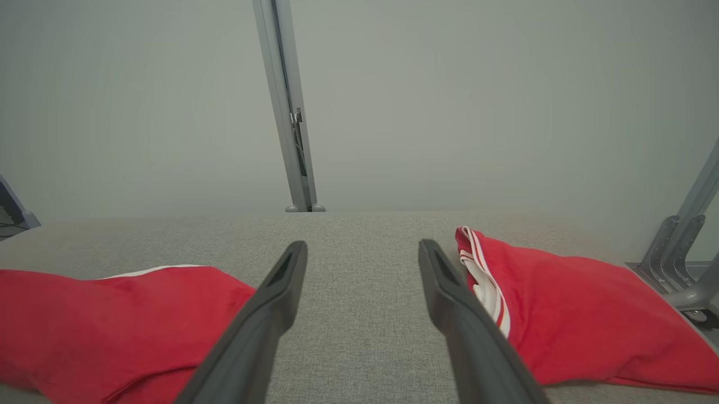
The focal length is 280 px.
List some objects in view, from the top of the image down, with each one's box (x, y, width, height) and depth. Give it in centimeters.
- grey metal post: [253, 0, 57, 212]; 57.9 cm
- grey metal post: [275, 0, 50, 212]; 60.7 cm
- red cloth garment: [456, 227, 263, 167]; 23.8 cm
- red cloth garment: [0, 265, 254, 139]; 20.2 cm

